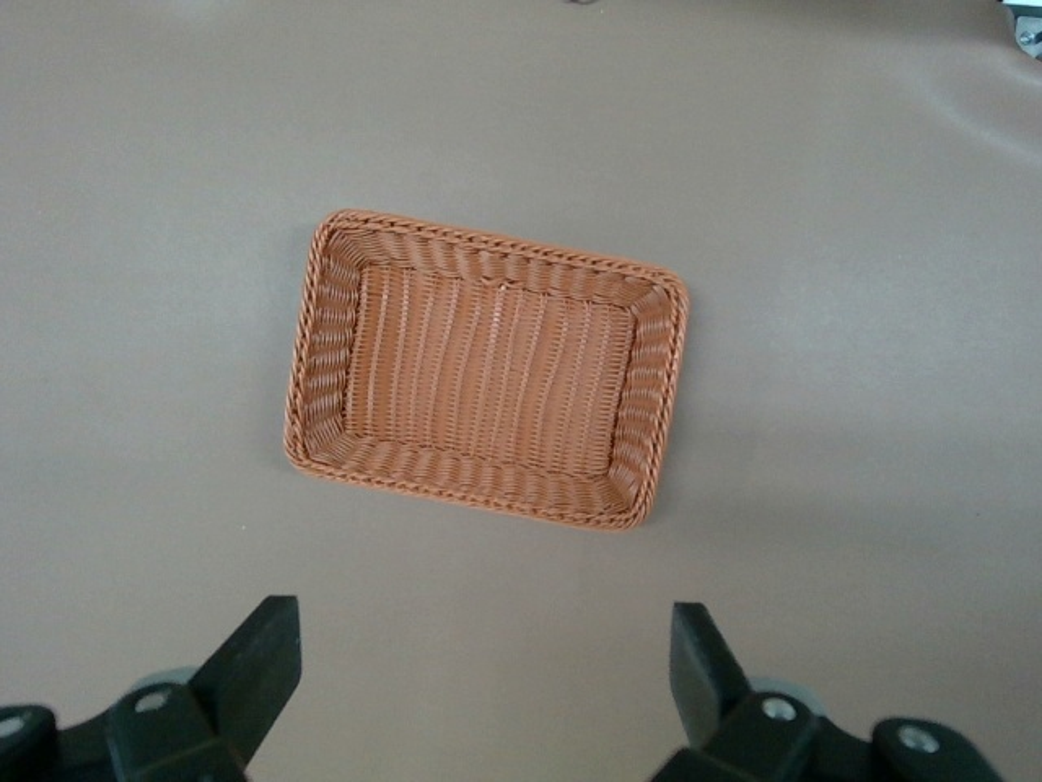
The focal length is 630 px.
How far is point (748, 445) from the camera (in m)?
0.637
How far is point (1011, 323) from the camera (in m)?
0.629
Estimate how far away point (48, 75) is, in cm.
60.9
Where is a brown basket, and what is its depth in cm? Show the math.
Pixel: (482, 370)
Opposite edges: (298, 335), (670, 405)
Span in the image = sqrt((670 - 298)^2 + (405 - 335)^2) = 379 px
True span: about 34.3 cm
Distance from the camera = focal length * true span / span in the image = 630 * 34.3 / 379 = 57.0 cm
